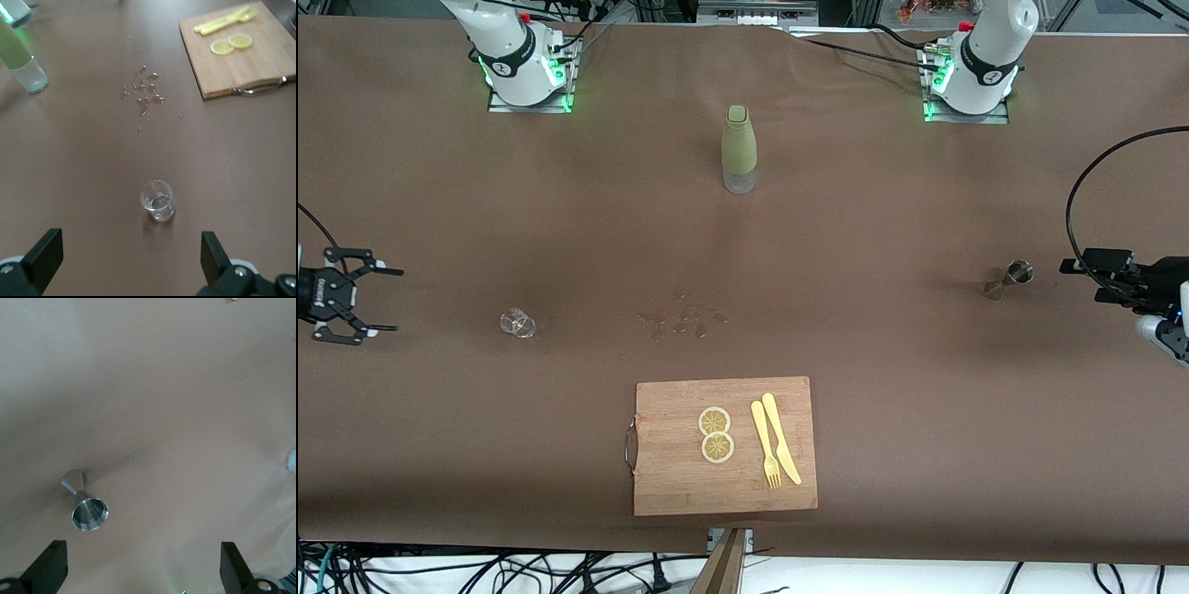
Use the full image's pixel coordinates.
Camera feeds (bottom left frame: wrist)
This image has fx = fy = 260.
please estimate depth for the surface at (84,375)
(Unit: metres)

About 0.400 m.

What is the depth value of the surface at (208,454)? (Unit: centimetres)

About 55.6 cm.

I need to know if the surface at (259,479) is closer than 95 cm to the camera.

Yes.

